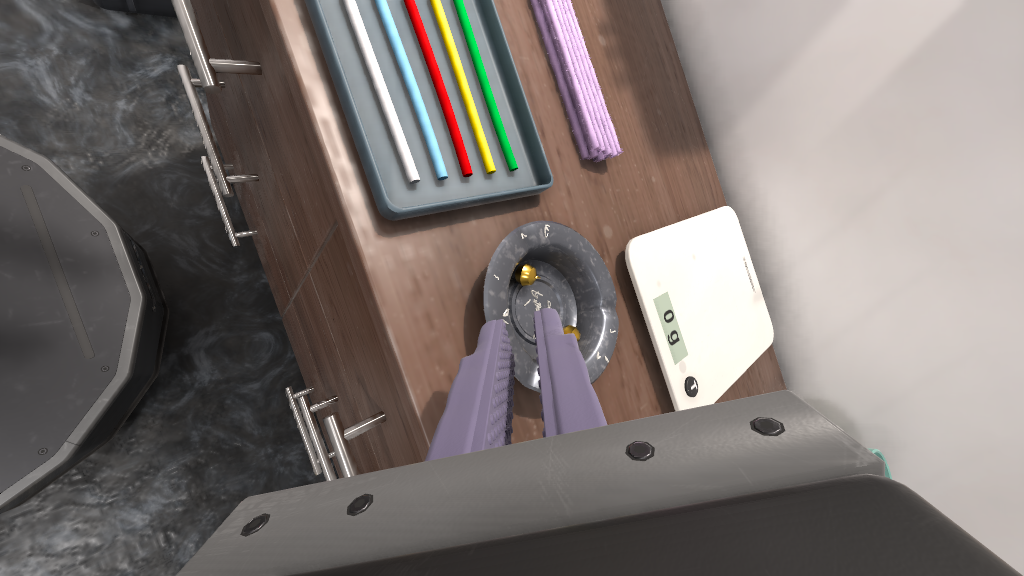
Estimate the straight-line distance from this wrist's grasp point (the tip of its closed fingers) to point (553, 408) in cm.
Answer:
8.5

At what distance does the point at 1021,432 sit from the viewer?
0.338 metres

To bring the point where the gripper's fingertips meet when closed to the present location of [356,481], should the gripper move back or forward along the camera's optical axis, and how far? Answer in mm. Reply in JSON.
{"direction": "back", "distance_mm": 110}

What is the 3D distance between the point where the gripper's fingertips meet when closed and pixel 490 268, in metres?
0.056

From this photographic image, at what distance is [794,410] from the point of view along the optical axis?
0.206 ft

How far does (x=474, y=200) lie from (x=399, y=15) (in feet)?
0.434

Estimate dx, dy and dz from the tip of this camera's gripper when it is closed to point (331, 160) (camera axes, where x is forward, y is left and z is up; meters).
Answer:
(0.022, 0.106, 0.095)

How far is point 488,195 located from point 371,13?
133 mm

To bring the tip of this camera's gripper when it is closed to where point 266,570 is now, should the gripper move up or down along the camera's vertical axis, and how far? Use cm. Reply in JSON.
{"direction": "down", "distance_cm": 2.0}

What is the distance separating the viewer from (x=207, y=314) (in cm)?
79.0

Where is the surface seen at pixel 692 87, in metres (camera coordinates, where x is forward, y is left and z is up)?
(0.465, -0.225, 0.250)

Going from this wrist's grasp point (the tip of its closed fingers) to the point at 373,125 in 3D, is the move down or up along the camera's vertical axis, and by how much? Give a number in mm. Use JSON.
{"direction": "up", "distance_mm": 120}

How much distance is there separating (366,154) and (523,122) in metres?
0.129

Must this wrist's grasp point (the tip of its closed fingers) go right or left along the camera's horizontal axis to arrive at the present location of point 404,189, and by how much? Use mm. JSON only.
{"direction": "left", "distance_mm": 70}

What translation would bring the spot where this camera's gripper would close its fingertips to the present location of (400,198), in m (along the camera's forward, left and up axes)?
(0.038, 0.072, 0.077)

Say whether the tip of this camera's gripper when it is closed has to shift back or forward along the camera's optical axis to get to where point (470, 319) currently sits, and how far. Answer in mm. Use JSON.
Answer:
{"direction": "forward", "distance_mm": 54}

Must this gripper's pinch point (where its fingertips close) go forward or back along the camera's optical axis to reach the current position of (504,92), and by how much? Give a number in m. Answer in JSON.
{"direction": "forward", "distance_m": 0.099}

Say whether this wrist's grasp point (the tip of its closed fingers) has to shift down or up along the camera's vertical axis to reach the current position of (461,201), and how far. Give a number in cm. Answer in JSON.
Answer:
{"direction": "up", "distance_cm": 7.7}

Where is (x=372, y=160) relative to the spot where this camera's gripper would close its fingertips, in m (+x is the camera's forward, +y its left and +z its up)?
(0.016, 0.081, 0.093)

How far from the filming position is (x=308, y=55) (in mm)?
209
